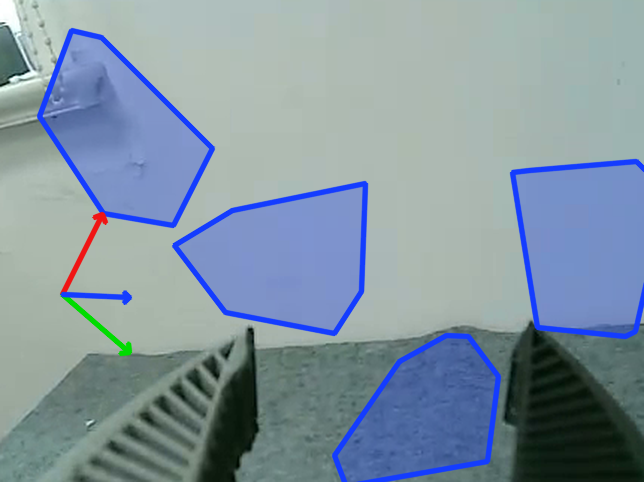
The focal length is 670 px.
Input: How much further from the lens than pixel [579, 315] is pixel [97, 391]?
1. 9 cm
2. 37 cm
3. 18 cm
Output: 1. 9 cm
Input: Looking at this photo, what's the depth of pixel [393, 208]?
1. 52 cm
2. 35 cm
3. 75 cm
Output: 1. 52 cm
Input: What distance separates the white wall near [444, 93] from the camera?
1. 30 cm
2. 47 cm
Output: 2. 47 cm
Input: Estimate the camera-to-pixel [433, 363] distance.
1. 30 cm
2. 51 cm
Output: 2. 51 cm
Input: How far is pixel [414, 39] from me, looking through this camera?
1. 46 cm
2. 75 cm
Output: 1. 46 cm
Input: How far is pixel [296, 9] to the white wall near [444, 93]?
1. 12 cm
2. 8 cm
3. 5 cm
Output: 1. 12 cm
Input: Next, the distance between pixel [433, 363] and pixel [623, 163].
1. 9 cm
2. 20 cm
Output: 2. 20 cm
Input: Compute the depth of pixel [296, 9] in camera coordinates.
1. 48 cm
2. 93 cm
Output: 1. 48 cm
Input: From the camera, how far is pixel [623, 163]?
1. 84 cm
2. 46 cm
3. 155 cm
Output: 2. 46 cm
